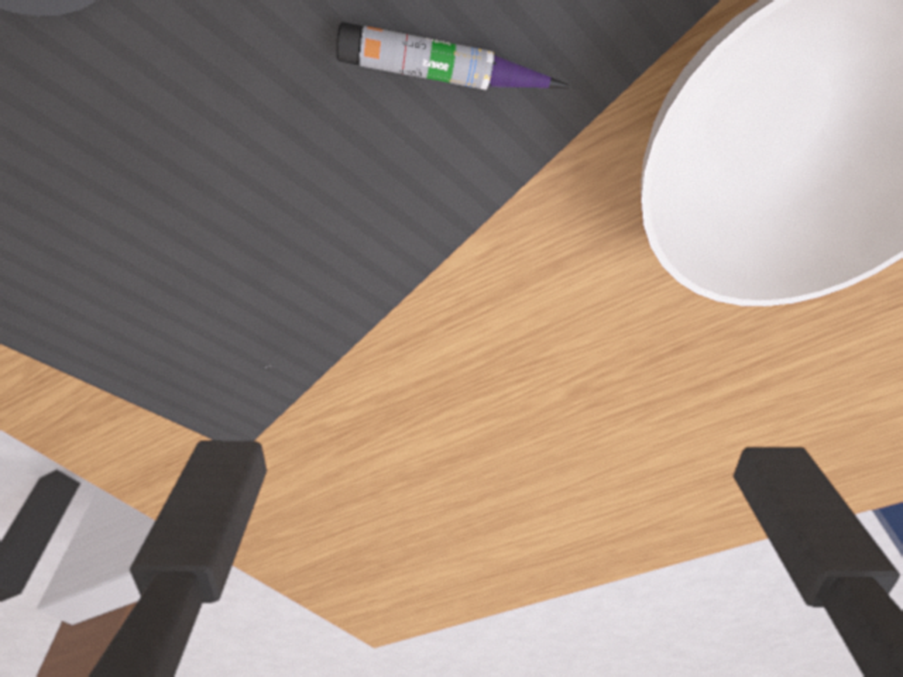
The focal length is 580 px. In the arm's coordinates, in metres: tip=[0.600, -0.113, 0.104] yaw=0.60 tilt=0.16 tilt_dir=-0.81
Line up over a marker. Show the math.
Marker: at (433, 59)
Spot straight below the gripper: (458, 79)
Error right in the picture ≈ -0.010 m
Error up in the picture ≈ 0.012 m
Picture right, in the arm's axes = (cos(yaw), sin(yaw)) = (cos(0.60), sin(0.60)) = (0.825, 0.565)
Picture up, in the arm's axes = (-sin(yaw), cos(yaw)) = (-0.565, 0.825)
Move = error right · picture right + error up · picture up = -0.010 · (0.825, 0.565) + 0.012 · (-0.565, 0.825) = (-0.015, 0.004) m
Target = tip + move = (0.600, -0.113) + (-0.015, 0.004) = (0.585, -0.109) m
Distance to move = √((-0.015)² + 0.004²) = 0.016 m
Lined up before moving (within 0.02 m)? 0.016 < 0.02, so yes
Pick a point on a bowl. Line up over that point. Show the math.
Bowl: at (782, 154)
Spot straight below the gripper: (458, 79)
Error right in the picture ≈ 0.152 m
Error up in the picture ≈ -0.030 m
Picture right, in the arm's axes = (cos(yaw), sin(yaw)) = (cos(0.60), sin(0.60)) = (0.825, 0.565)
Picture up, in the arm's axes = (-sin(yaw), cos(yaw)) = (-0.565, 0.825)
Move = error right · picture right + error up · picture up = 0.152 · (0.825, 0.565) + (-0.030) · (-0.565, 0.825) = (0.142, 0.061) m
Target = tip + move = (0.600, -0.113) + (0.142, 0.061) = (0.742, -0.052) m
Distance to move = √(0.142² + 0.061²) = 0.155 m
Lined up before moving (within 0.02 m)? 0.155 ≥ 0.02, so no
